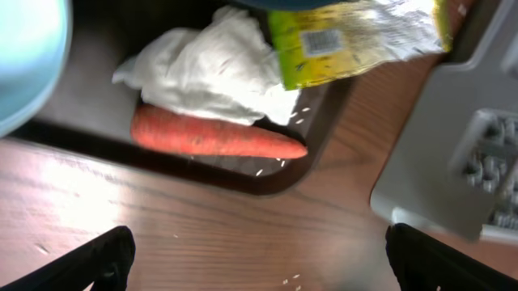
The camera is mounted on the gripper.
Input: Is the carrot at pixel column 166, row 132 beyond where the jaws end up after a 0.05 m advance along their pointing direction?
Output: Yep.
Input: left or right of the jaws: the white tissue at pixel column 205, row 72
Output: Left, no doubt.
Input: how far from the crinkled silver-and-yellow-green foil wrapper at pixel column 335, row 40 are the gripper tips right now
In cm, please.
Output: Approximately 15 cm.
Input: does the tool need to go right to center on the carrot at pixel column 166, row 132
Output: Nope.
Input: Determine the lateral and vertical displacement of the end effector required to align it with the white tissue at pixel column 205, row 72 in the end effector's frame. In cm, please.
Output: To line the gripper up with the white tissue at pixel column 205, row 72 in its own frame, it should move 3 cm to the left and 4 cm up.
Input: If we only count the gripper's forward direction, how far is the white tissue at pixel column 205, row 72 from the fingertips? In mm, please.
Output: Roughly 96 mm ahead of the tips.
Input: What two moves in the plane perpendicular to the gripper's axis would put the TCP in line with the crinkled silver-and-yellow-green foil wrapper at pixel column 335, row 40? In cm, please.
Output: The gripper should go 5 cm to the right and 6 cm up.
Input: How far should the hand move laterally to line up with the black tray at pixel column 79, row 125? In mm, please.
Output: Best guess: 111 mm to the left.
